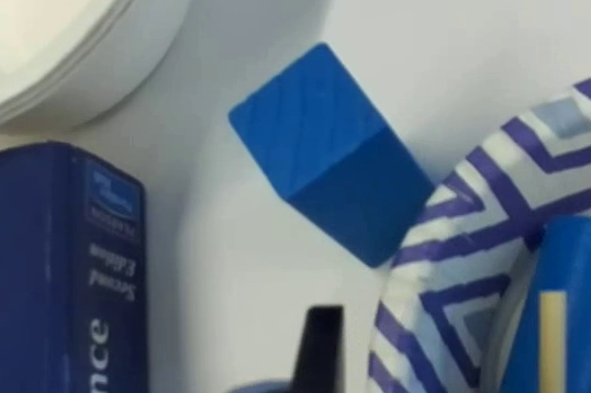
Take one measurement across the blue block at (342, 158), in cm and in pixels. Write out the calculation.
Actual size ~ 2.8 cm
Edges: (285, 202), (387, 124)
Apparent size = sqrt((387 - 285)**2 + (202 - 124)**2) = 128 px
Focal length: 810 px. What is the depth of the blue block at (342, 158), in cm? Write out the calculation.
Depth = focal length * actual size / apparent size = 810 * 2.8 / 128 = 17.7 cm
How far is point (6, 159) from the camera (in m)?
0.228
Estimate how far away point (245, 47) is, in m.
0.266
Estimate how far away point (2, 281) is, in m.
0.216
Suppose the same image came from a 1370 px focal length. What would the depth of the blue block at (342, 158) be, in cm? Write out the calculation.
Depth = focal length * actual size / apparent size = 1370 * 2.8 / 128 = 30.0 cm
